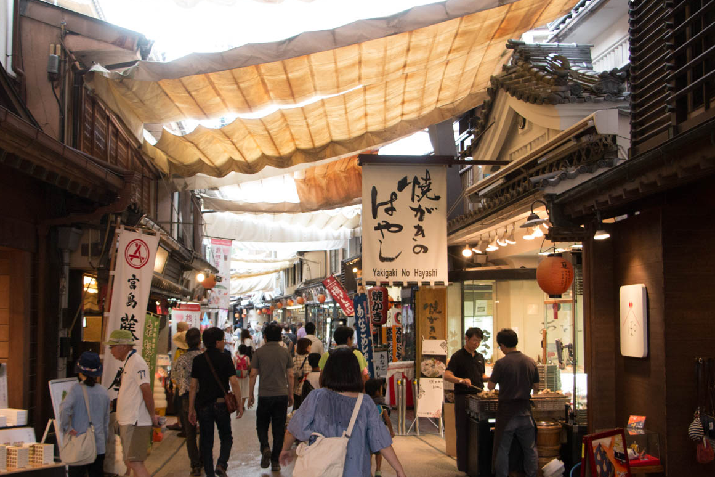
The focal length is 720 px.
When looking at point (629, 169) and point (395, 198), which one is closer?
point (629, 169)

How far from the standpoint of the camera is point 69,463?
644 cm

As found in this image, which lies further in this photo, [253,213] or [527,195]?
[253,213]

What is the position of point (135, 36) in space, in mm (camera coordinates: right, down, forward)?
(-3749, -3400, 11963)

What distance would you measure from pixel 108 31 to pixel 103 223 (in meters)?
3.37

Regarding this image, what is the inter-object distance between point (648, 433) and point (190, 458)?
239 inches

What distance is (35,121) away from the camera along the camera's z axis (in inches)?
367

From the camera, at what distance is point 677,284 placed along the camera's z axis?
7098 mm

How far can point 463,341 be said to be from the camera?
53.9ft

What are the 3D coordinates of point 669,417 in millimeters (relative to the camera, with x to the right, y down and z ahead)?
(2999, 1727, 7019)

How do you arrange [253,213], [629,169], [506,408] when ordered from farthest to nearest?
[253,213] → [506,408] → [629,169]

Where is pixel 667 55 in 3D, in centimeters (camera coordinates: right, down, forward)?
(300, -177, 714)

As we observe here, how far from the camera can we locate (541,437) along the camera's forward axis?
9294mm

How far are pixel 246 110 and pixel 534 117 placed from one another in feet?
14.6

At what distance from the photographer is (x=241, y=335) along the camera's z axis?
19.9 metres

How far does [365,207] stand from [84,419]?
5.76 metres

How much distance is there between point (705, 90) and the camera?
663cm

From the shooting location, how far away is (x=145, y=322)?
10.8 metres

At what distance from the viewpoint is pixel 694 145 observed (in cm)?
545

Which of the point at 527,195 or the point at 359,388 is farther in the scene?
the point at 527,195

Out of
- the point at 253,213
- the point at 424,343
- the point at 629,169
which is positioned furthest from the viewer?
the point at 253,213

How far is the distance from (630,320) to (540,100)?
13.8ft

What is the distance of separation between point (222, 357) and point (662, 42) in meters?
6.21
